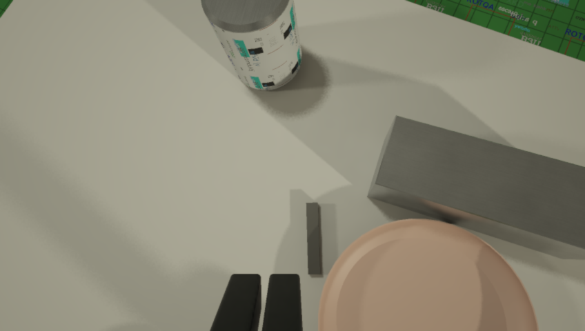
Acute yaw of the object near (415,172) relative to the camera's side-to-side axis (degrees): 19
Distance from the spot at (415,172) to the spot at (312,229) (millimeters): 108
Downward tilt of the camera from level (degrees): 75
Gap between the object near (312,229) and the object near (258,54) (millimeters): 125
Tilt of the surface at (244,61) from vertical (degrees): 0
